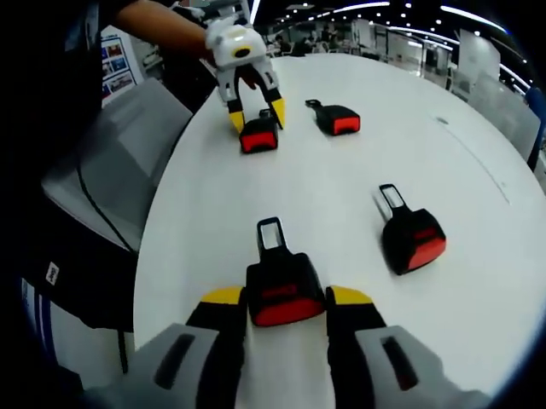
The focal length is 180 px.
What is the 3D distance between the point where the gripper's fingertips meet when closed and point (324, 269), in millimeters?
37

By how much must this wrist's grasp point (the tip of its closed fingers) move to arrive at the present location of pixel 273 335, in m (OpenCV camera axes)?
(-0.008, 0.032, -0.015)

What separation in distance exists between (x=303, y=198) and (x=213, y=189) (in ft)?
0.361

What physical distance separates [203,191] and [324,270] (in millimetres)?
169

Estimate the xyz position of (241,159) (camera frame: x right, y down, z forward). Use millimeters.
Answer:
(-52, -69, 238)

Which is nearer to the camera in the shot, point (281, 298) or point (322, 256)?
point (281, 298)

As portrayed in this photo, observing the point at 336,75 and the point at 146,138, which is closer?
the point at 146,138

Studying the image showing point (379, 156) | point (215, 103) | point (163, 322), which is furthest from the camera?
point (215, 103)

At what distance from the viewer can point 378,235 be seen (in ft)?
0.472

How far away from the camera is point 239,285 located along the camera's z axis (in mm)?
138

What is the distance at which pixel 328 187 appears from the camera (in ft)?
0.606

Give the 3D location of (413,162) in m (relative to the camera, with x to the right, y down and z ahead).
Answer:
(0.182, -0.064, 0.189)

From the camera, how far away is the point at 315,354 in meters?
0.097

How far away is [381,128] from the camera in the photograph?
24.4cm

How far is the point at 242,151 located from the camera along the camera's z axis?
25.1cm

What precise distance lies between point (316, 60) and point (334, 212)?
1.096 m

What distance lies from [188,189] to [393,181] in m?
0.258

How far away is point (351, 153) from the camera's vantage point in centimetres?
21.2

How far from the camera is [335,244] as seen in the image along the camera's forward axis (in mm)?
147

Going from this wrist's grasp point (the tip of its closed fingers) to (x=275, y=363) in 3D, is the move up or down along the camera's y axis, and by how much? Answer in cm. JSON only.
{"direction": "down", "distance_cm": 5.1}

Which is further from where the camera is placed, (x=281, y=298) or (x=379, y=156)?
(x=379, y=156)

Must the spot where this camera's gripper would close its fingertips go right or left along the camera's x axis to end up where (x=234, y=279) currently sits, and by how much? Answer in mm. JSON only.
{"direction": "left", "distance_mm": 42}

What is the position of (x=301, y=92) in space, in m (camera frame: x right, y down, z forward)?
(0.057, -0.297, 0.385)

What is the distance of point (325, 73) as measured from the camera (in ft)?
1.696

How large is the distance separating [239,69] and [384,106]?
308 mm

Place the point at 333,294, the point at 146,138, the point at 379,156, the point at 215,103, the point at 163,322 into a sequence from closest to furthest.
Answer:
the point at 333,294
the point at 163,322
the point at 379,156
the point at 146,138
the point at 215,103

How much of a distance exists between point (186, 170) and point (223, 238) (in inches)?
5.92
